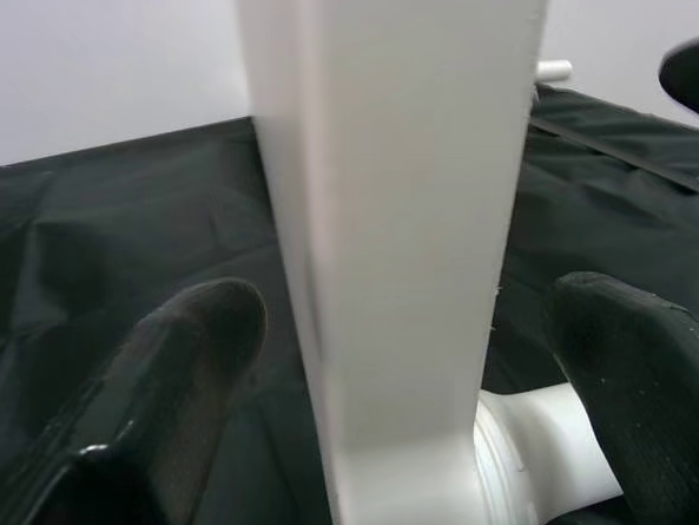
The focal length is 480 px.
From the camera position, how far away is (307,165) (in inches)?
3.07

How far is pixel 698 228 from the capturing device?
29.1 cm

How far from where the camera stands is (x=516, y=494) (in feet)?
0.409

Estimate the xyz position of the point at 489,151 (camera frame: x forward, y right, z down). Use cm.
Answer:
(7.6, 2.3, -1.8)

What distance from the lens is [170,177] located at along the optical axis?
0.409 m

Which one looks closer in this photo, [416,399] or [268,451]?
[416,399]

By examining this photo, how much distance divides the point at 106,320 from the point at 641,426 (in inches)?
9.88

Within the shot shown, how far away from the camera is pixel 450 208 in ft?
0.269

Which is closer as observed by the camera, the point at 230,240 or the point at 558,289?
the point at 558,289

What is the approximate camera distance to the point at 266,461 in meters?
0.176

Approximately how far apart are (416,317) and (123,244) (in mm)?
280

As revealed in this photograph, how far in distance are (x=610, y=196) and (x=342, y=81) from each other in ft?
1.065

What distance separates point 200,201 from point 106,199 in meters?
0.078

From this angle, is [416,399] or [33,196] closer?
[416,399]

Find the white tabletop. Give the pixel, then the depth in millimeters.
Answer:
(389, 240), 84 millimeters

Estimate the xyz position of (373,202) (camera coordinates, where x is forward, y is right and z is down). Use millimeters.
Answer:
(80, 4, -10)

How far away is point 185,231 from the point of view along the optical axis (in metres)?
0.331

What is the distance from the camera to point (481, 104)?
71 mm
